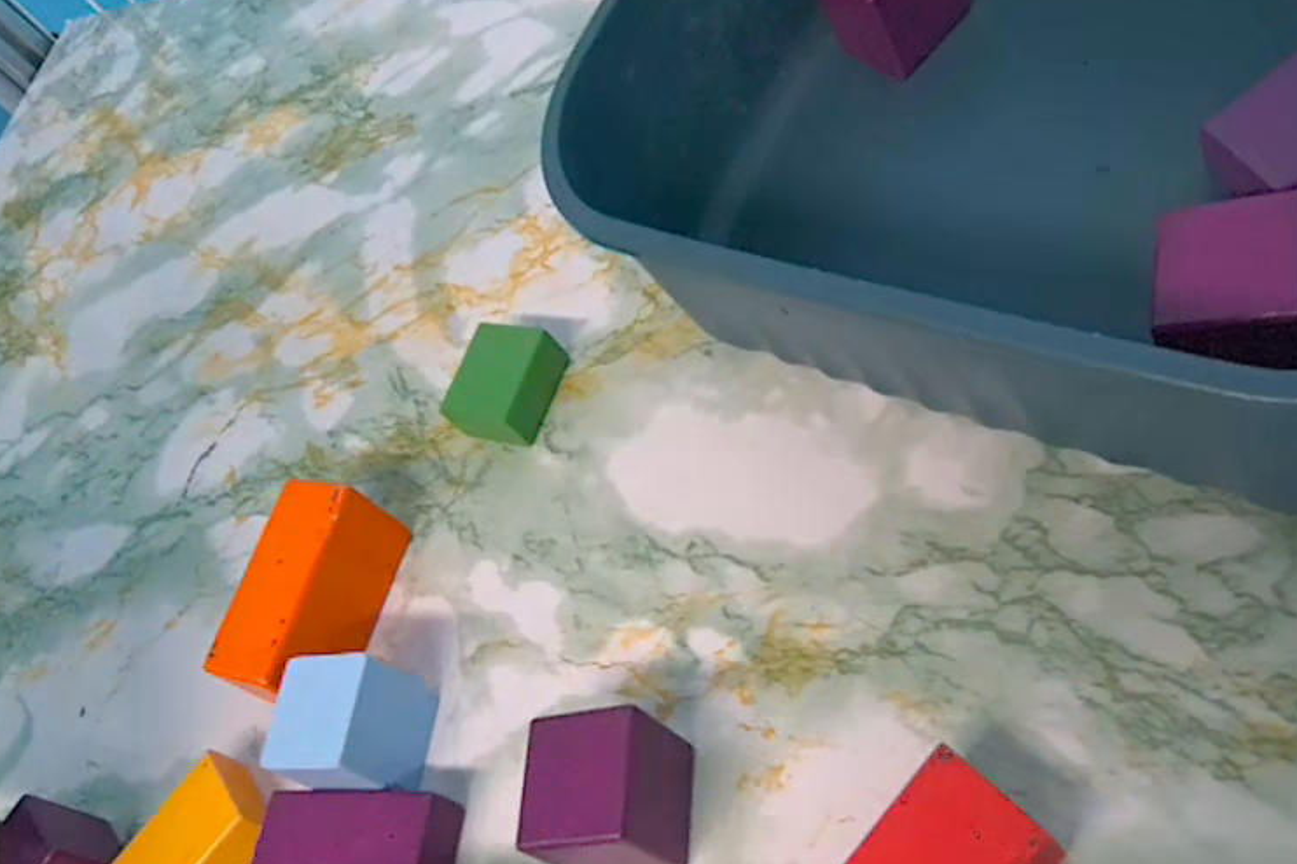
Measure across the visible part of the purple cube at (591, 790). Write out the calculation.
Physical size ≈ 3.9 cm
Edges: (524, 787), (691, 795)
Size in the image = √((691 − 524)² + (795 − 787)²) = 167 px
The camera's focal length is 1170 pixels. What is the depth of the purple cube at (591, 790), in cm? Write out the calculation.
Distance = focal length × physical size ÷ size in the image = 1170 × 3.9 ÷ 167 = 27.3 cm
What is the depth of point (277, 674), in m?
0.323
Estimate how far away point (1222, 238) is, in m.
0.239
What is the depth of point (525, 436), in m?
0.348
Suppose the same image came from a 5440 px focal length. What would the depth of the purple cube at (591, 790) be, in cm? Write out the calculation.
Distance = focal length × physical size ÷ size in the image = 5440 × 3.9 ÷ 167 = 127.0 cm
